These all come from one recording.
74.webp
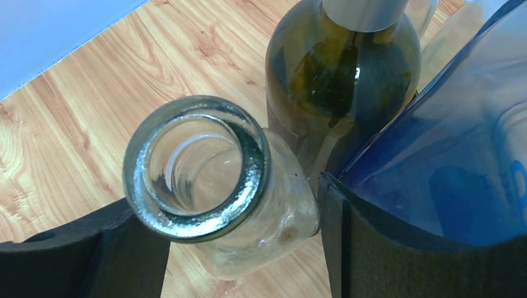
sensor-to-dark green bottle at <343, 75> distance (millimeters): 126
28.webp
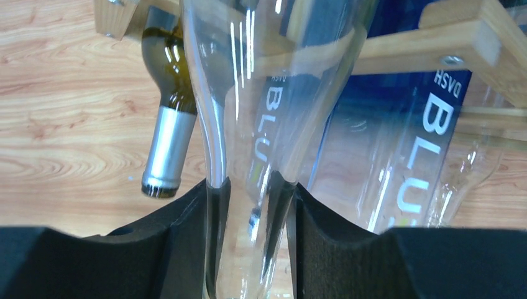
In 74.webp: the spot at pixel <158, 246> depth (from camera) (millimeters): 115
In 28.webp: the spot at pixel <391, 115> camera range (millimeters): 155
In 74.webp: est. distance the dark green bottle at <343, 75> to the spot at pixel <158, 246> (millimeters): 96
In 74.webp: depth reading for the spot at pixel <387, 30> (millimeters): 111
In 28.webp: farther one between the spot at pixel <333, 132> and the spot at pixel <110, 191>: spot at pixel <110, 191>
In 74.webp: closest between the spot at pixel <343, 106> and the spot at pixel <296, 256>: spot at pixel <343, 106>
